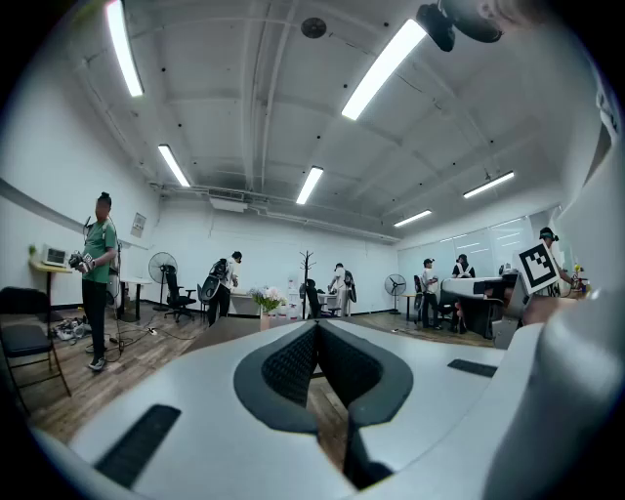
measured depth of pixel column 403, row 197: 151.5 in
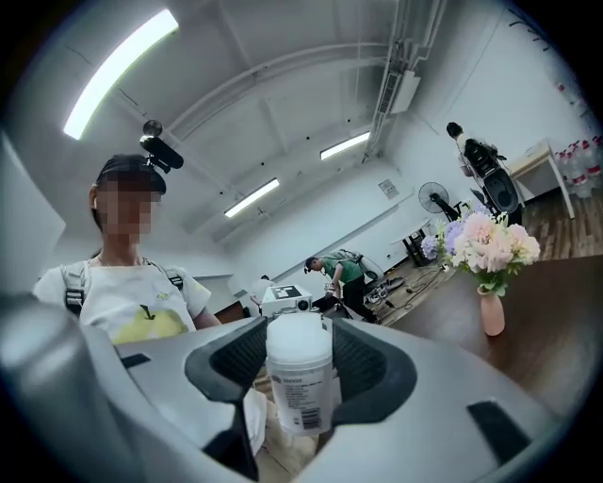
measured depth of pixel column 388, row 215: 128.1 in
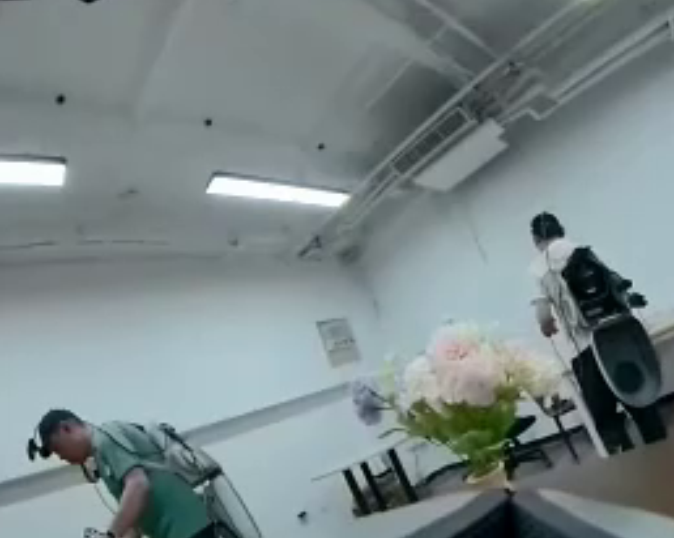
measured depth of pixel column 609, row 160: 100.1 in
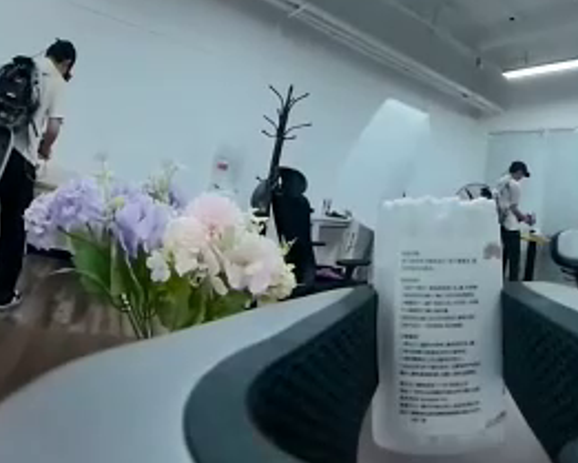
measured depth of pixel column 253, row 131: 125.4 in
